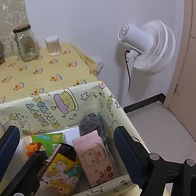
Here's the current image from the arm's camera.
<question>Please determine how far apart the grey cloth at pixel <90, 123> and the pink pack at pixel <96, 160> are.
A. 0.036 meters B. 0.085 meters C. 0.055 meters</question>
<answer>C</answer>
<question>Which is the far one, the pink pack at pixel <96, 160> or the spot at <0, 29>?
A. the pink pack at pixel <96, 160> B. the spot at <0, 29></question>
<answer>B</answer>
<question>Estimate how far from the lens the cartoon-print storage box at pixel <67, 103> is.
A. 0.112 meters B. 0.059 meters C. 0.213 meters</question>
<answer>C</answer>
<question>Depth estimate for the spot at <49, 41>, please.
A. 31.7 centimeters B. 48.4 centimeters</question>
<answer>B</answer>
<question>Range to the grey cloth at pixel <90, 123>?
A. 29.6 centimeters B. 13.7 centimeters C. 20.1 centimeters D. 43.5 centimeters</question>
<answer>C</answer>
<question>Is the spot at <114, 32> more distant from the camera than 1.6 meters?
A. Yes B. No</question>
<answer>B</answer>
